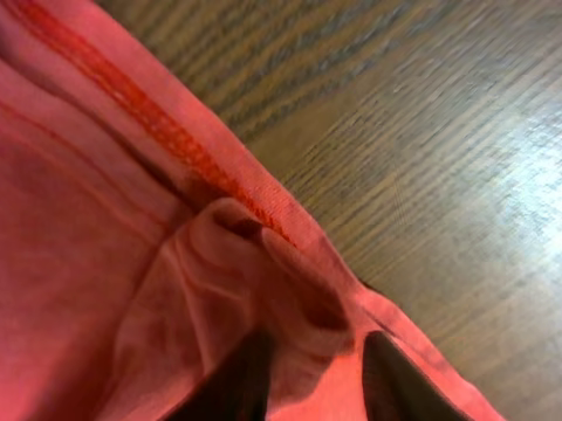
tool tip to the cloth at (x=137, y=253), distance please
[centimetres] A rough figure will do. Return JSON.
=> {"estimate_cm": 5}
